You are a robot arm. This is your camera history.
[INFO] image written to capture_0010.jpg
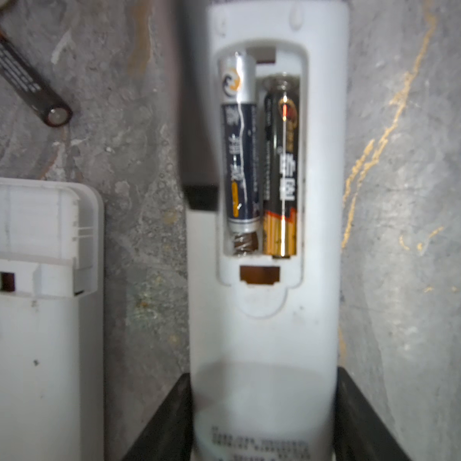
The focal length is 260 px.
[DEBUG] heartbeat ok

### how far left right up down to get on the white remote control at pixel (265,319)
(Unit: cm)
0.2 cm to the right, 3.3 cm up.

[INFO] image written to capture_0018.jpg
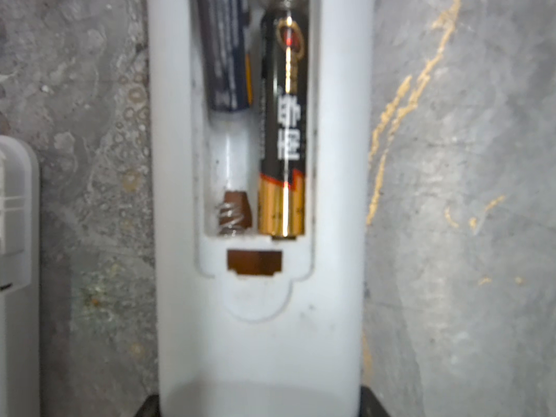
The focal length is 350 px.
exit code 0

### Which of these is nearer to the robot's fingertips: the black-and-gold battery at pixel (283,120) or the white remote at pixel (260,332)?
The white remote.

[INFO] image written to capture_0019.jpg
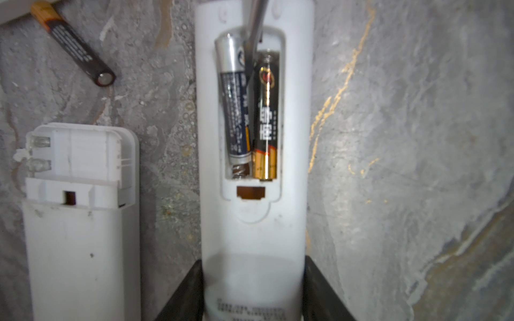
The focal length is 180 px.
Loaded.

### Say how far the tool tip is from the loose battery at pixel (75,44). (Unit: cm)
About 13.4 cm.

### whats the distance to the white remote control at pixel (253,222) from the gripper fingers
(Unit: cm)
About 3.4 cm.

